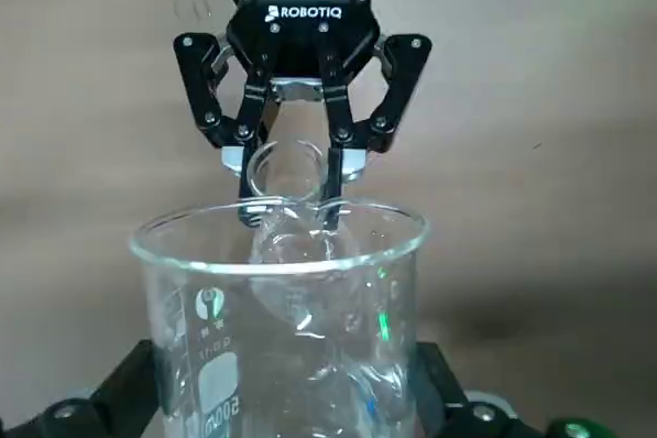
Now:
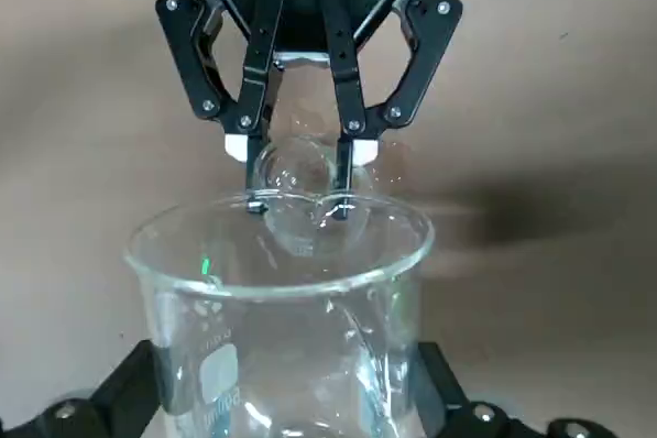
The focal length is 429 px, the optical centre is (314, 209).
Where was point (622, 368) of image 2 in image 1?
out of view
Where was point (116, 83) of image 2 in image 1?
[120, 171]
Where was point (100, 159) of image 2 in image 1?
[92, 240]
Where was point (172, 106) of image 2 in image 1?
[172, 194]
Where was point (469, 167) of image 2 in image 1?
[461, 258]
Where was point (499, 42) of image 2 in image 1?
[476, 149]
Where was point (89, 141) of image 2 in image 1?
[84, 223]
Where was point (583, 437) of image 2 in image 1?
on the gripper
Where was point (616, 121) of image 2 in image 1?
[592, 219]
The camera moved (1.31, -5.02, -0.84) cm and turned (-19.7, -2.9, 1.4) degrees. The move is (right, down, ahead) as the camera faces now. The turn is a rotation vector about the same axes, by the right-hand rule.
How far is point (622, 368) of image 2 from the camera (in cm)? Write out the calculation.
In image 1: out of view, so can't triangulate
Depth by eye ≈ 34.2 cm
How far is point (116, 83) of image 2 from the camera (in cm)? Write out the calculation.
In image 1: (120, 171)
Lens distortion: small
With the camera's turn undone = (120, 171) rotated by (19.7, 2.9, -1.4) degrees = (126, 19)
Parallax in y = 19 - 83 = -64 px
Pixels from centre = 19 - 209 = -190 px
Depth = (focal length · move down - pixels from centre · move ahead) / parallax = (429 · (-5.02) - (-190) · (-0.84)) / (-64) = (-2153.58 - 159.6) / (-64) = -2313.18 / (-64) = 36.1 cm
